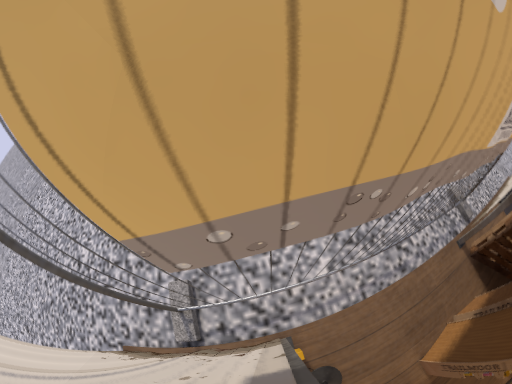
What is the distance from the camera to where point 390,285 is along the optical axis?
144.1 centimetres

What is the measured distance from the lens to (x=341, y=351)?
1.159 meters

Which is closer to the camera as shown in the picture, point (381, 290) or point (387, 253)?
point (381, 290)

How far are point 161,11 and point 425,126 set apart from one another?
0.363 m

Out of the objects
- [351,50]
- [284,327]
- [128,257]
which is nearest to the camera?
[351,50]

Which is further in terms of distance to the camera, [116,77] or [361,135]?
[361,135]

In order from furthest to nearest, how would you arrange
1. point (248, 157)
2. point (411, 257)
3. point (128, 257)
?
1. point (128, 257)
2. point (411, 257)
3. point (248, 157)

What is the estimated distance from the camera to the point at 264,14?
9.5 cm

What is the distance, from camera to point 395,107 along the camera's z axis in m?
0.184

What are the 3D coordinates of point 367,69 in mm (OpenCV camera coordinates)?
(109, -120, 142)

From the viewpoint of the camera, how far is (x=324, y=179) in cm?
26.7

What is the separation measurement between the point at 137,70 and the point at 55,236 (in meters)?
4.105

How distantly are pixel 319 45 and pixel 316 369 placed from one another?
6.281 feet

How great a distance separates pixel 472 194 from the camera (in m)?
1.929

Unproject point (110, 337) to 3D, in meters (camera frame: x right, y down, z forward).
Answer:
(-1.603, 1.603, 1.280)

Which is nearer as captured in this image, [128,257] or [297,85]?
[297,85]

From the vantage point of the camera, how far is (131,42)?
8.4 cm

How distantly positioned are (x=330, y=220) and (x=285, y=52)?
339 millimetres

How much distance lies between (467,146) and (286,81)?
66.1cm

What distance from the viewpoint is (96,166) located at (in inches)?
5.78

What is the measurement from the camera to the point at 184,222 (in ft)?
0.849

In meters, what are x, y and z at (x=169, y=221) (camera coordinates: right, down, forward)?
(-0.119, 0.041, 0.248)

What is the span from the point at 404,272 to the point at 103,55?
2429 millimetres
